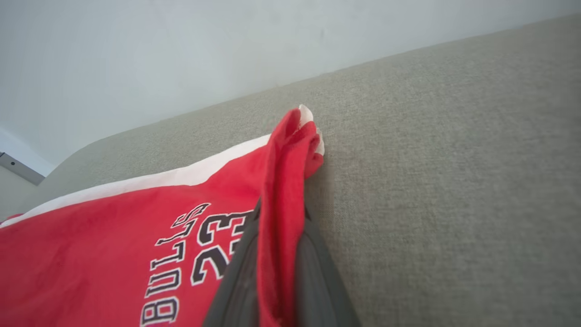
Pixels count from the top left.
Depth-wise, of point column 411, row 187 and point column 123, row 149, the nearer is point column 411, row 187.
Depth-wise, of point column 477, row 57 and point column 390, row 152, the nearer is point column 390, row 152.
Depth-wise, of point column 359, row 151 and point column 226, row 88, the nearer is point column 359, row 151.
